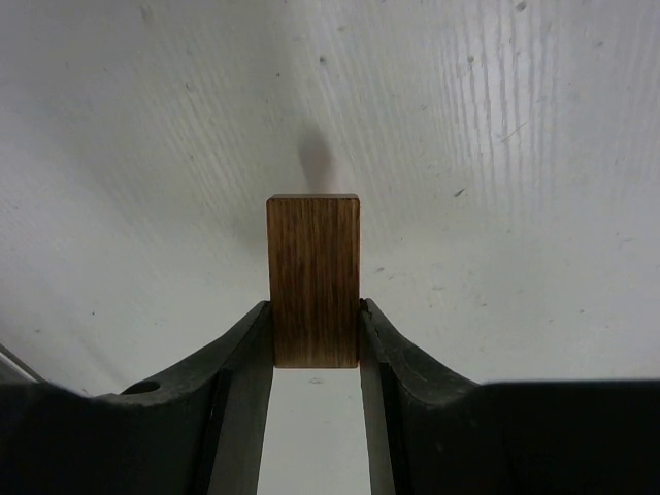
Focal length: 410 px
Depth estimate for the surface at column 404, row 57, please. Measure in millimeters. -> The camera is 126 millimeters from the surface at column 404, row 57.
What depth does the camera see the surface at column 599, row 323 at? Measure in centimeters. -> It's roughly 20.8 centimeters from the lens.
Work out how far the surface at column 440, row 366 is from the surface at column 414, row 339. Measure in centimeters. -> That's roughly 13.7 centimeters.
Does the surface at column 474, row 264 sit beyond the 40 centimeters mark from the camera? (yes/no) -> no
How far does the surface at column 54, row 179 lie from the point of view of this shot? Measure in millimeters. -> Somewhere near 155 millimeters.
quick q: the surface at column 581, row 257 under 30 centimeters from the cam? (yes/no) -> yes
